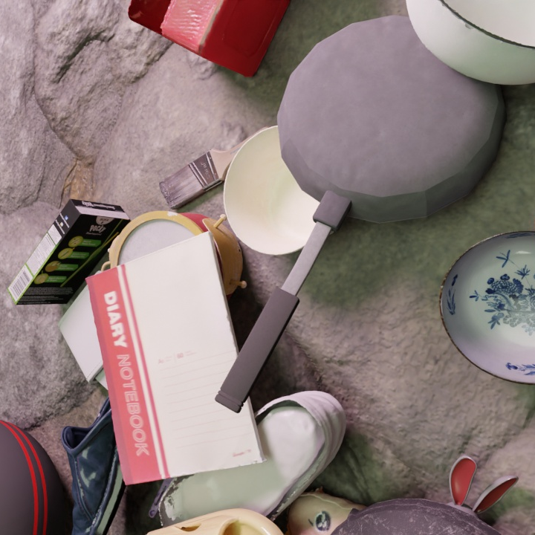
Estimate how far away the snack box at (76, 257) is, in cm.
80.2
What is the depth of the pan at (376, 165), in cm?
53.3
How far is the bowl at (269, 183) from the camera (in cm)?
62.5
